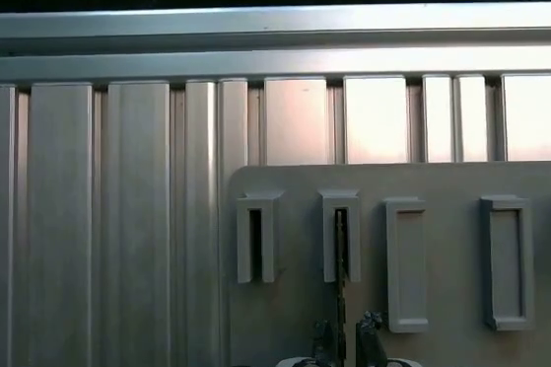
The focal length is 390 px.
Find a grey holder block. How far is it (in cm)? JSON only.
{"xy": [507, 217], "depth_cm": 17.7}
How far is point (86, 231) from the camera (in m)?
0.191
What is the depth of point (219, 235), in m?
0.191
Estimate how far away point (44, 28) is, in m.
0.195
